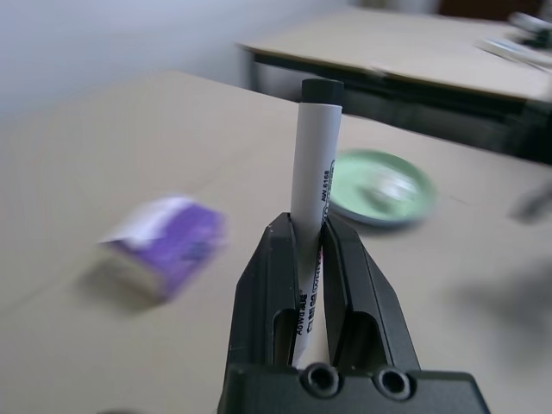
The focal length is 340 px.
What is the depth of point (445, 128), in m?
1.506
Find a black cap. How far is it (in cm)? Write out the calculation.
Position in the image: (319, 90)
Edge pixels: (302, 89), (343, 93)
Size in pixels = sqrt((343 - 302)^2 + (93 - 89)^2) = 41 px
Real size ≈ 1.3 cm
Depth = focal length * real size / size in pixels = 340 * 1.3 / 41 = 10.8 cm
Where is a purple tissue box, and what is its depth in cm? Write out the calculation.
Position in the image: (171, 236)
Edge pixels: (126, 281), (200, 205)
Size in pixels = sqrt((200 - 126)^2 + (281 - 205)^2) = 106 px
Real size ≈ 13.8 cm
Depth = focal length * real size / size in pixels = 340 * 13.8 / 106 = 44.3 cm
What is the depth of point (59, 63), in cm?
114.6
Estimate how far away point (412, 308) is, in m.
0.423
